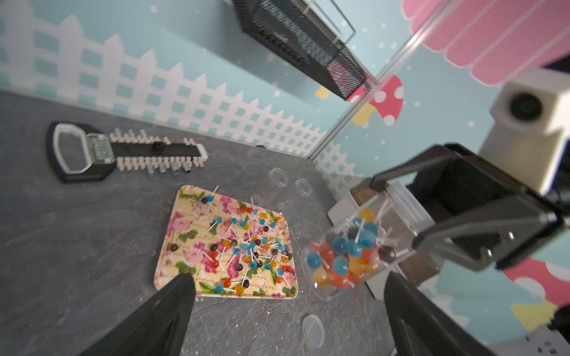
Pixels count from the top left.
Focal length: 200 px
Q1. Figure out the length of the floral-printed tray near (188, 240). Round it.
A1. 30 cm, roughly.

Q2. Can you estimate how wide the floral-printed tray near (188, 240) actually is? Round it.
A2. Around 21 cm across.

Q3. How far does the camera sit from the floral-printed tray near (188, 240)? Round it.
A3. The depth is 39 cm.

